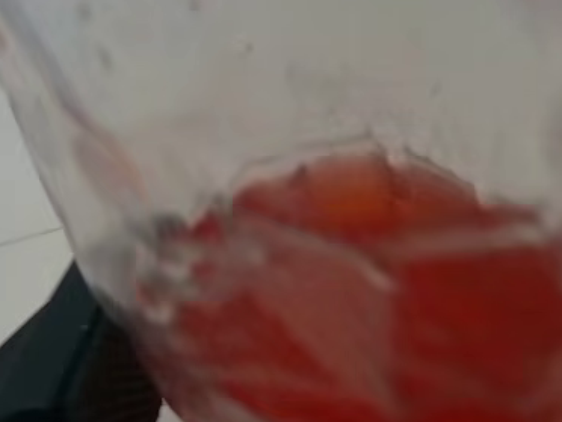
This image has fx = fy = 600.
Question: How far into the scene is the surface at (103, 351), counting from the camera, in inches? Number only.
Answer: 3

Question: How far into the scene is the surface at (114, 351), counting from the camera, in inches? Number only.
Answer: 3

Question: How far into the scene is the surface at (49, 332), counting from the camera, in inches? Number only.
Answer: 3

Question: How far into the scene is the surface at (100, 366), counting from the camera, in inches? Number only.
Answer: 3

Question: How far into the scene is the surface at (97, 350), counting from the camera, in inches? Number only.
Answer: 3

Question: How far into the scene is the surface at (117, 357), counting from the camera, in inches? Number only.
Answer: 3

